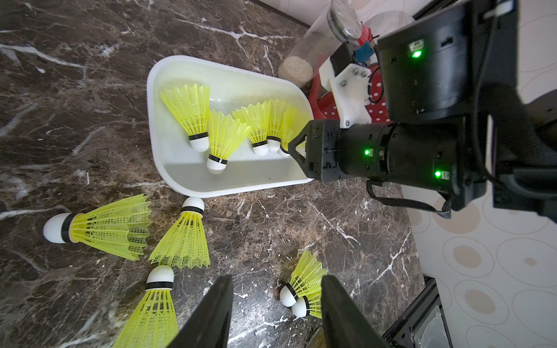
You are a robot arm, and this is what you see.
Operator: Is the neon yellow-green shuttlecock at 180,249 leftward or rightward of the gripper?
Robot: Left for the neon yellow-green shuttlecock at 180,249.
Operator: Along the viewing direction, how far away is the neon yellow-green shuttlecock at 180,249?
Robot: Approximately 202 mm.
